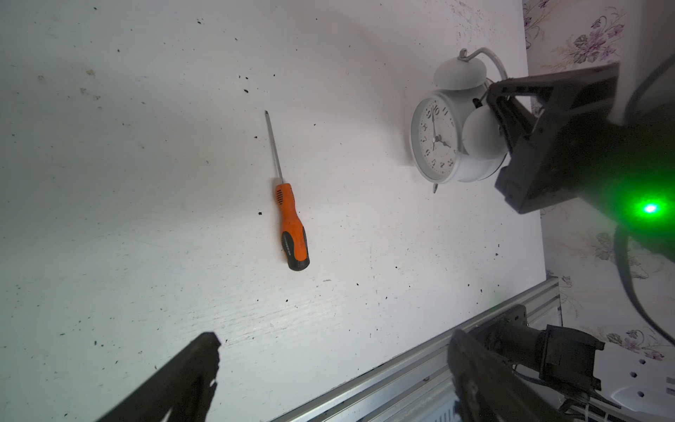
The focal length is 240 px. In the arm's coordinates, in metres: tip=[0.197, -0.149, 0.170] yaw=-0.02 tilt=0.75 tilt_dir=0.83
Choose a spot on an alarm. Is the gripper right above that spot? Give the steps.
Alarm: at (435, 143)
Where the gripper would land: (247, 274)
Gap right in the picture ≈ 0.202 m
Gap up in the picture ≈ 0.138 m
Picture right, in the arm's axes = (cos(yaw), sin(yaw)) = (cos(-0.02), sin(-0.02)) = (1.000, -0.020)
Picture up, in the arm's axes = (-sin(yaw), cos(yaw)) = (0.020, 1.000)
Move = gap right · picture right + gap up · picture up = 0.202 · (1.000, -0.020) + 0.138 · (0.020, 1.000) = (0.205, 0.134) m
New position = tip + move = (0.197, -0.149) + (0.205, 0.134) = (0.402, -0.015) m
Length of the move = √(0.205² + 0.134²) = 0.245 m
Lined up (within 0.02 m)? 0.245 ≥ 0.02, so no
